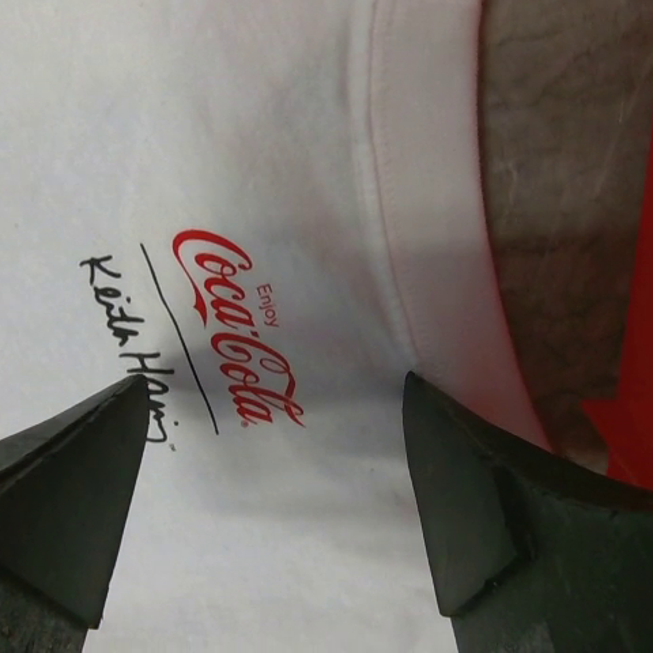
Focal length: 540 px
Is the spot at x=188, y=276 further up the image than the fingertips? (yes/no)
yes
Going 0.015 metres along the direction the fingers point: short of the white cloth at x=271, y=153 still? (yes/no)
yes
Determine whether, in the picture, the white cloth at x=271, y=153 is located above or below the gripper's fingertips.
above
